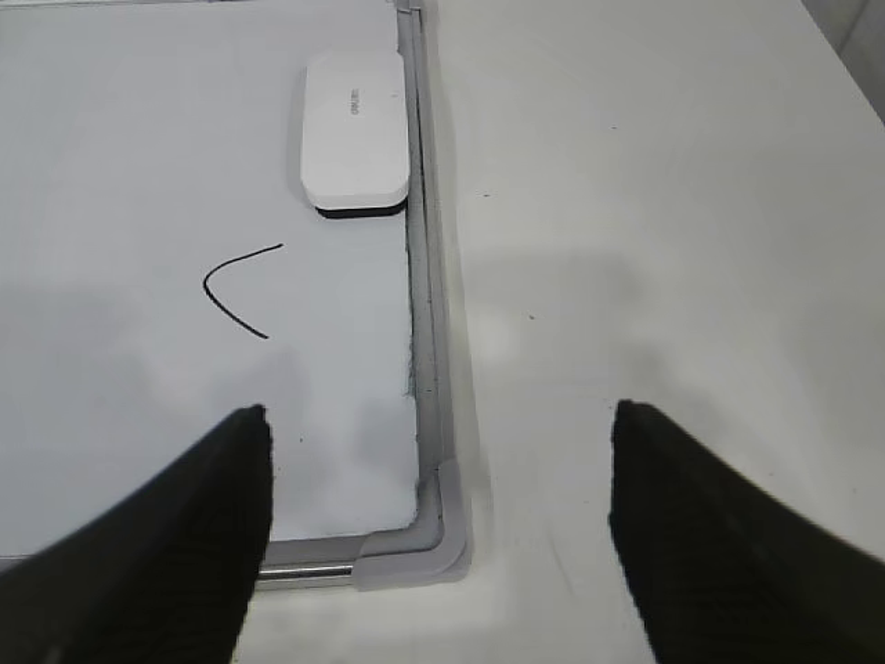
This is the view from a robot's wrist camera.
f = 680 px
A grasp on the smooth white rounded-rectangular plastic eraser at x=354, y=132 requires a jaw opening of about 61 mm.
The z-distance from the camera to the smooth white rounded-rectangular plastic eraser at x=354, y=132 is 396 mm.
